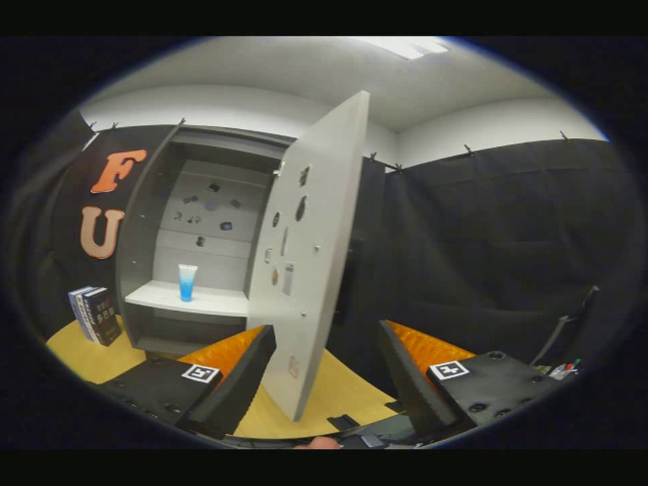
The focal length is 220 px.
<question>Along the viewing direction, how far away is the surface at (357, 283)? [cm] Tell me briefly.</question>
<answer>I'd estimate 120.0 cm.</answer>
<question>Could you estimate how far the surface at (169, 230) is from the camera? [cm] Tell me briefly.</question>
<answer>I'd say 68.4 cm.</answer>
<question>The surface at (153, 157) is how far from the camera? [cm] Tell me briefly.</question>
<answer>Maybe 42.3 cm.</answer>
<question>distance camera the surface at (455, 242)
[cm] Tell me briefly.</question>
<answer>88.9 cm.</answer>
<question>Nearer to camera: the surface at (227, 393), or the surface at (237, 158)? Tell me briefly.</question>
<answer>The surface at (227, 393) is closest.</answer>
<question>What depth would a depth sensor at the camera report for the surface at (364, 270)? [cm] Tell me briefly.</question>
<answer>The depth is 121.8 cm.</answer>
